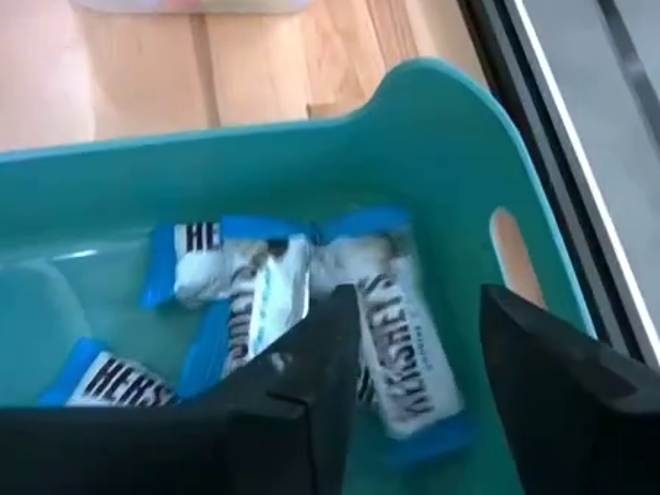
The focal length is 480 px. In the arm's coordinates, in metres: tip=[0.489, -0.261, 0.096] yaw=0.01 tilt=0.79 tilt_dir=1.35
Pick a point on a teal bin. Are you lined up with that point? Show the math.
Teal bin: at (43, 216)
Where the gripper would land if it went straight down: (377, 353)
Error right in the image ≈ -0.114 m
Error up in the image ≈ 0.038 m
Image right, in the arm's axes = (cos(yaw), sin(yaw)) = (cos(0.01), sin(0.01)) = (1.000, 0.010)
Image up, in the arm's axes = (-sin(yaw), cos(yaw)) = (-0.010, 1.000)
Move = error right × image right + error up × image up = -0.114 × (1.000, 0.010) + 0.038 × (-0.010, 1.000) = (-0.114, 0.037) m
Goal = tip + move = (0.489, -0.261) + (-0.114, 0.037) = (0.375, -0.224) m
Length of the move = √((-0.114)² + 0.037²) = 0.120 m
Lined up (within 0.02 m)? 0.120 ≥ 0.02, so no
